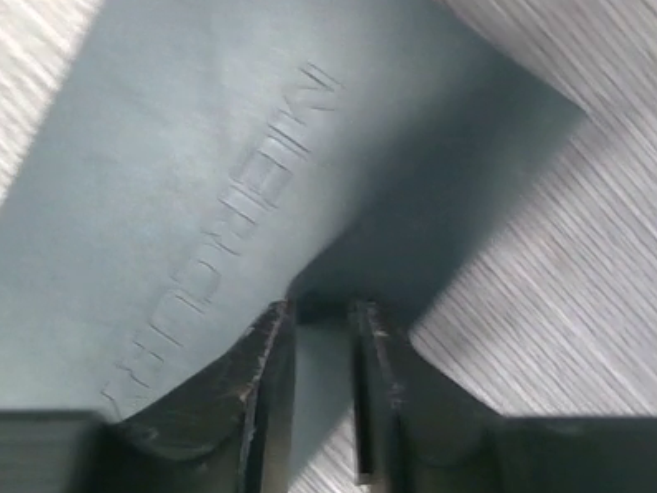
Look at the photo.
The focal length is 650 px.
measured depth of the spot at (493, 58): 133 millimeters.
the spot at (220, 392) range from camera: 92 millimeters.
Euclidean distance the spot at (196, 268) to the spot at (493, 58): 82 millimeters.
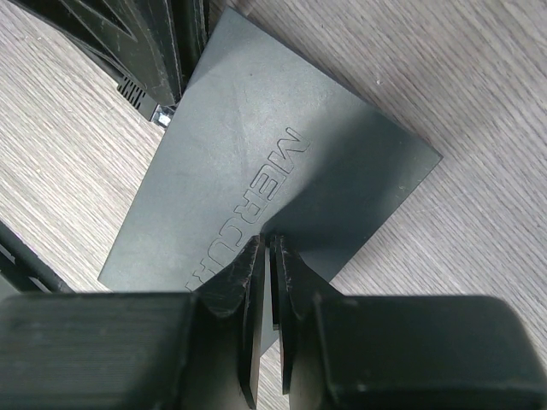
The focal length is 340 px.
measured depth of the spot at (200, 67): 132 millimeters.
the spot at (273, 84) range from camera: 128 millimeters.
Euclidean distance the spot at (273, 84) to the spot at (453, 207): 98 millimeters.
